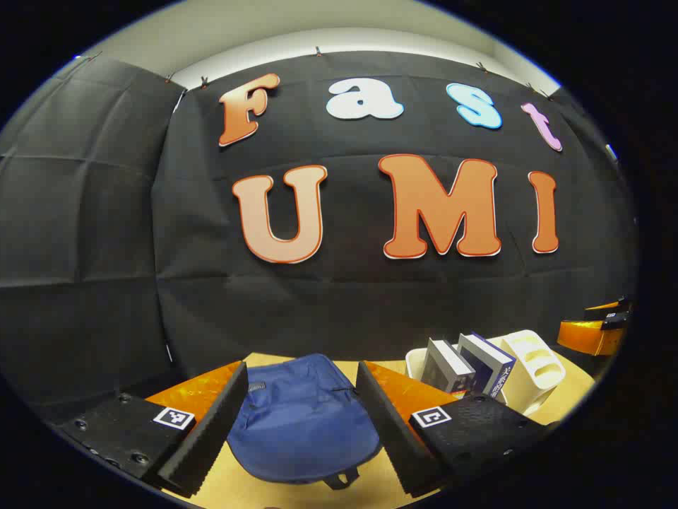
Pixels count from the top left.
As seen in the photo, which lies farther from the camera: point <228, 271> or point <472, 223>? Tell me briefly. Point <228, 271>, I'd say.
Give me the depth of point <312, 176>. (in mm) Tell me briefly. Approximately 618 mm.
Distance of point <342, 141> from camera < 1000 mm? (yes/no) Yes
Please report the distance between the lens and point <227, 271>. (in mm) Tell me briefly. Estimated at 672 mm.
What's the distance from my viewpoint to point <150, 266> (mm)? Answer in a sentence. That's 557 mm.
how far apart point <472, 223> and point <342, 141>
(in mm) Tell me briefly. 462 mm
